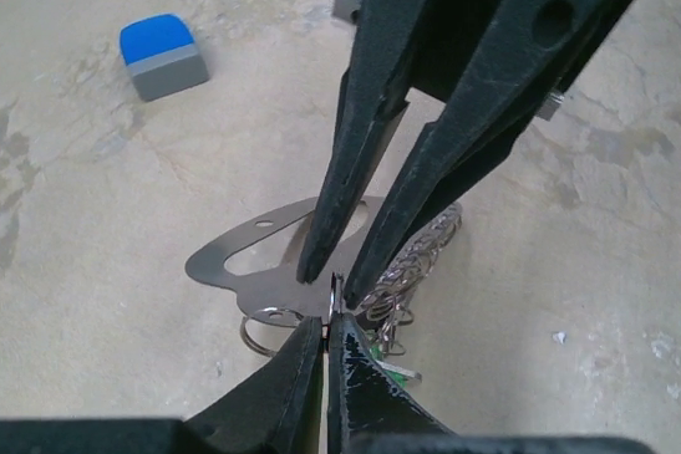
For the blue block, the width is 4.1cm.
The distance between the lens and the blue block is 31.5cm.
